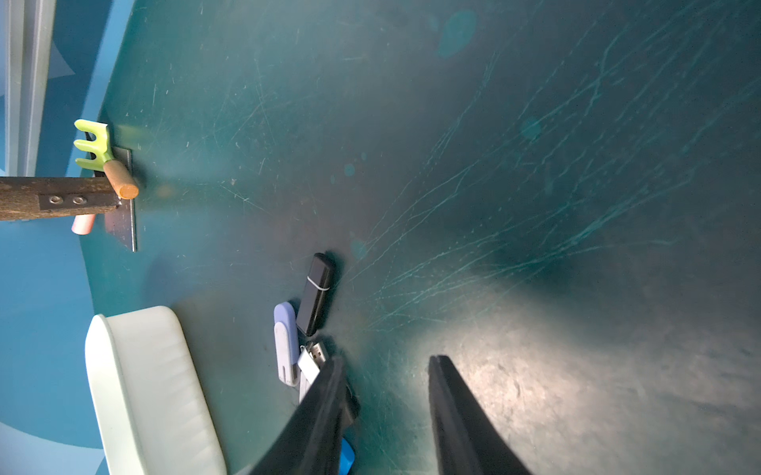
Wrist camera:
<question>Is the dark flash drive at (x=318, y=284) still farther away than 6 centimeters along the line the tool tip is pointing?</question>
<answer>yes</answer>
<question>sideways offset the dark flash drive at (x=318, y=284) vs gripper
In centimetres, please. Reply in plain English.</question>
<answer>Should be 4.2 centimeters left.</answer>
